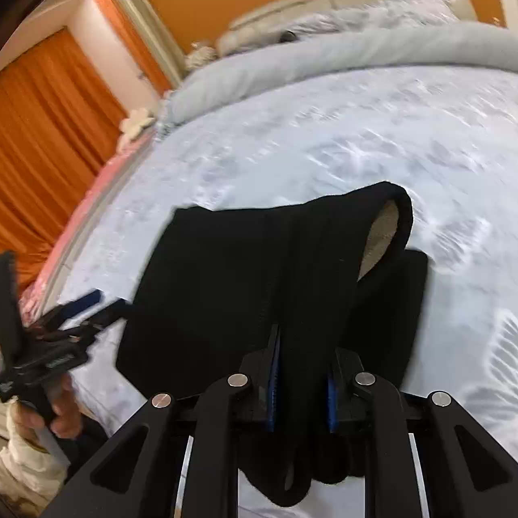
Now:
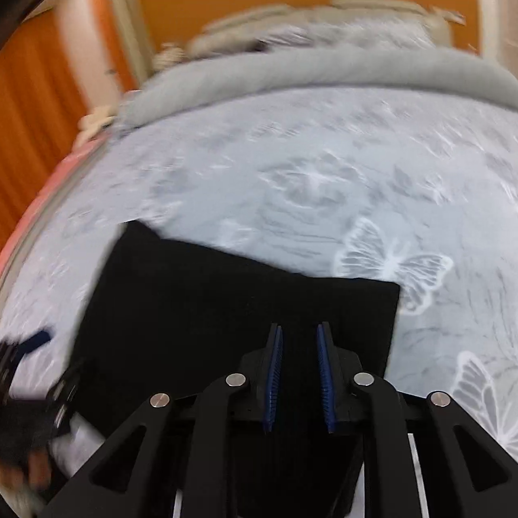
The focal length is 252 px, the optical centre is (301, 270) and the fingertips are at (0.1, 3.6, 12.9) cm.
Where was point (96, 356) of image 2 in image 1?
[143, 331]
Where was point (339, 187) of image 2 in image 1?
[380, 161]
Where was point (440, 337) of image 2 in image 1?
[480, 295]
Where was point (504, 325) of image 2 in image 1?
out of view
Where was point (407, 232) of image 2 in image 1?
[446, 198]
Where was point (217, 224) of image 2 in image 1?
[270, 200]
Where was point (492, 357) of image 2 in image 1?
out of view
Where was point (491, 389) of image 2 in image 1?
out of view
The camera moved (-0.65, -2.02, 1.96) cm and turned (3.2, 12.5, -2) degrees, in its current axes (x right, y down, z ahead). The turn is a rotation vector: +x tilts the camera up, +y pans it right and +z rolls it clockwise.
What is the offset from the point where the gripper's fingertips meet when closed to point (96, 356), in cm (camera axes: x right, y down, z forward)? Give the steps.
Match in image 1: (143, 331)
Lens distortion: too large to triangulate
Depth: about 18.3 cm
Right of the camera: about -21.2 cm
Down from the camera: about 8.9 cm
From the fingertips = (right, down, depth) - fingertips = (-21.2, 8.9, 18.3) - (0.1, 3.6, 12.9) = (-21.3, 5.3, 5.4) cm
Is that point where the fingertips would close? no
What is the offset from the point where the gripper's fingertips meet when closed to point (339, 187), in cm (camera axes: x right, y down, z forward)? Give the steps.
Match in image 1: (380, 161)
Lens distortion: too large to triangulate
Depth: about 30.8 cm
Right of the camera: about 4.8 cm
Down from the camera: about -10.6 cm
From the fingertips = (right, down, depth) - fingertips = (4.8, -10.6, 30.8) - (0.1, 3.6, 12.9) = (4.7, -14.2, 17.9) cm
Is that point where the fingertips would close? no
